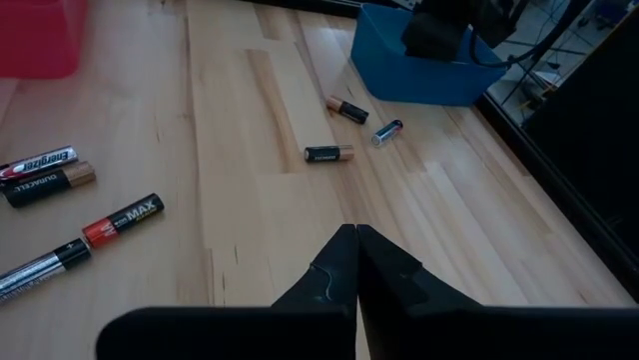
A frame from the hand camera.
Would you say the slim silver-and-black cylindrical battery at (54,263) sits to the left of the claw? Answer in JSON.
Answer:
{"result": true}
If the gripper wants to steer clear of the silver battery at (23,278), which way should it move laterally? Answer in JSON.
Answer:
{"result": "right"}
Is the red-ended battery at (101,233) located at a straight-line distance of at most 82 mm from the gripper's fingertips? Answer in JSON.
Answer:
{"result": false}
